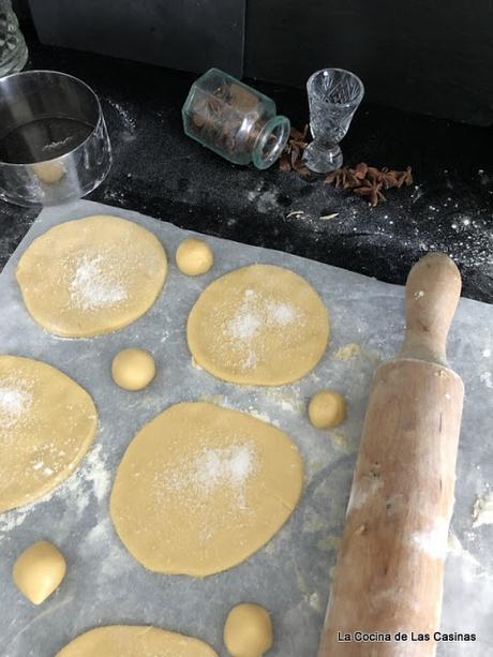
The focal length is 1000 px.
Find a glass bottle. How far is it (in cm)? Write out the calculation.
Position in the image: (235, 120)
Edge pixels: (190, 90), (281, 151)
Apparent size = sqrt((281 - 190)^2 + (151 - 90)^2) = 110 px
Actual size: about 8.5 cm
Distance = focal length * actual size / apparent size = 1000 * 8.5 / 110 = 77.3 cm
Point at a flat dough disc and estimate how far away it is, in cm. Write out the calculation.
Position in the image: (203, 488)
Edge pixels: (117, 528), (295, 445)
Apparent size = sqrt((295 - 117)^2 + (528 - 445)^2) = 196 px
Actual size: about 12.5 cm
Distance = focal length * actual size / apparent size = 1000 * 12.5 / 196 = 63.8 cm
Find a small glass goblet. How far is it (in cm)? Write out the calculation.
Position in the image: (330, 116)
Edge pixels: (319, 173), (339, 69)
Apparent size = sqrt((339 - 319)^2 + (173 - 69)^2) = 106 px
Actual size: about 8.1 cm
Distance = focal length * actual size / apparent size = 1000 * 8.1 / 106 = 76.4 cm
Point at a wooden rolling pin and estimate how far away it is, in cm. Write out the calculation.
Position in the image: (402, 486)
Edge pixels: (373, 656), (441, 254)
Apparent size = sqrt((441 - 373)^2 + (656 - 254)^2) = 408 px
Actual size: about 23.2 cm
Distance = focal length * actual size / apparent size = 1000 * 23.2 / 408 = 56.9 cm
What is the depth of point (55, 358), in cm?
68.1
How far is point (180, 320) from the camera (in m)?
0.697
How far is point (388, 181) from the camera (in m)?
0.772
